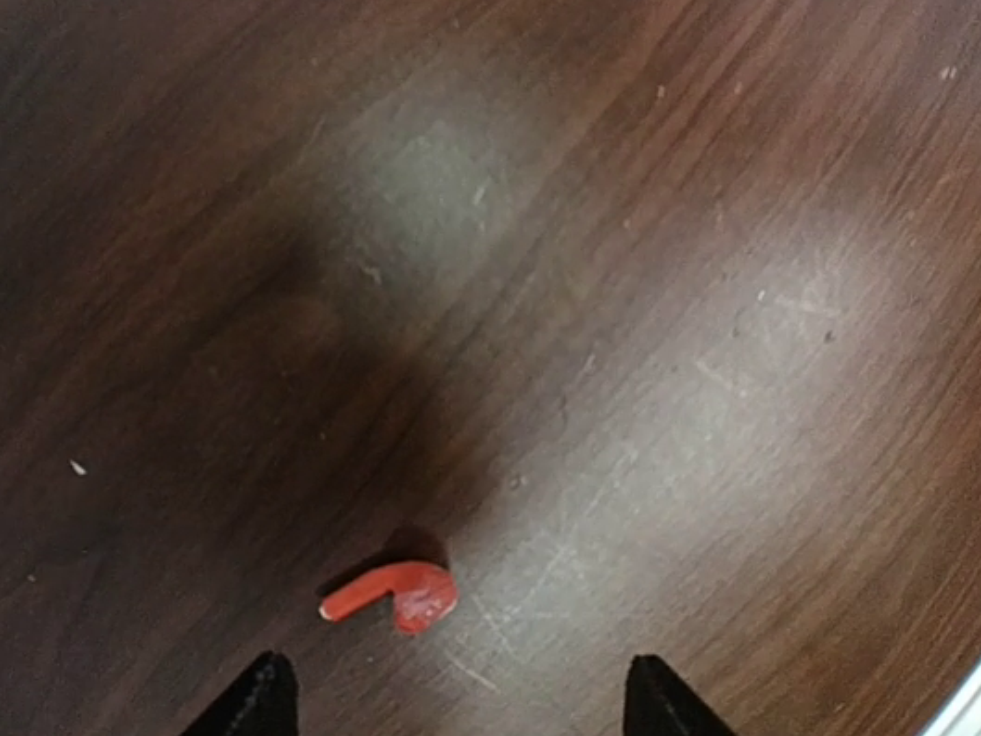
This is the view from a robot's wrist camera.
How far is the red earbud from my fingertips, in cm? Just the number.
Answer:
4.0
